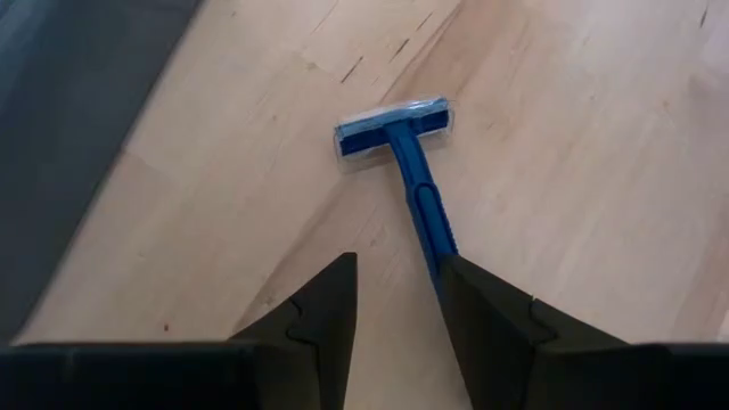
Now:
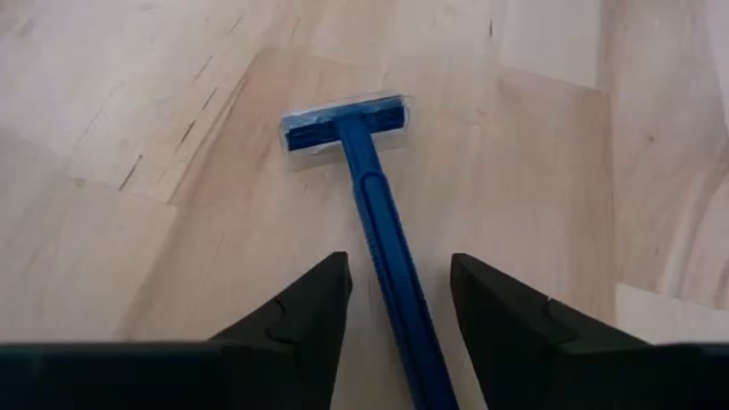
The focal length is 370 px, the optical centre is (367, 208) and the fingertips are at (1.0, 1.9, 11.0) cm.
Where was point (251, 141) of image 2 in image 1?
[455, 68]
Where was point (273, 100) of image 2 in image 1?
[478, 39]
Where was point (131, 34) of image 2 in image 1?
out of view
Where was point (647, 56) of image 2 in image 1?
out of view
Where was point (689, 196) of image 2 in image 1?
out of view
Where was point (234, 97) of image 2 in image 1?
[446, 25]
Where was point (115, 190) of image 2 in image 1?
[337, 82]
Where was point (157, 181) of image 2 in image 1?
[372, 83]
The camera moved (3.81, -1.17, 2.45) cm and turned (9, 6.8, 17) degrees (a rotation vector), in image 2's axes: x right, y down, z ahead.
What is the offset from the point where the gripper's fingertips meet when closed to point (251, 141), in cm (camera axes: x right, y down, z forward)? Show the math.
In image 1: (455, 68)
Lens distortion: small
Corrected for the turn = (455, 68) rotated by (-9, -6.8, -17) degrees = (374, 120)
Parallax in x = 374 - 251 = 123 px
Pixels from centre = 374 - 367 = 7 px
Depth = (focal length * move right - pixels from centre * move ahead) / parallax = (370 * 3.81 - 7 * 2.45) / 123 = (1409.7 - 17.15) / 123 = 1392.55 / 123 = 11.3 cm
Right of the camera = (x - centre x) * depth / focal length = (251 - 367) * 11.3 / 370 = -3.5 cm
Down from the camera = (y - centre y) * depth / focal length = (141 - 208) * 11.3 / 370 = -2.0 cm
Offset = (right, down, depth) - fingertips = (-3.5, -2.0, 11.3) - (1.0, 1.9, 11.0) = (-4.5, -3.9, 0.3) cm
Between the fingers? no
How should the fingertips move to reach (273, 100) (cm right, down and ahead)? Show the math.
In image 1: (478, 39)
Lens distortion: small
Corrected for the turn = (478, 39) rotated by (-9, -6.8, -17) degrees = (386, 91)
Parallax in x = 386 - 273 = 113 px
Pixels from centre = 386 - 367 = 19 px
Depth = (focal length * move right - pixels from centre * move ahead) / parallax = (370 * 3.81 - 19 * 2.45) / 113 = (1409.7 - 46.55) / 113 = 1363.15 / 113 = 12.1 cm
Right of the camera = (x - centre x) * depth / focal length = (273 - 367) * 12.1 / 370 = -3.1 cm
Down from the camera = (y - centre y) * depth / focal length = (100 - 208) * 12.1 / 370 = -3.5 cm
Offset = (right, down, depth) - fingertips = (-3.1, -3.5, 12.1) - (1.0, 1.9, 11.0) = (-4.1, -5.4, 1.1) cm
Between the fingers? no
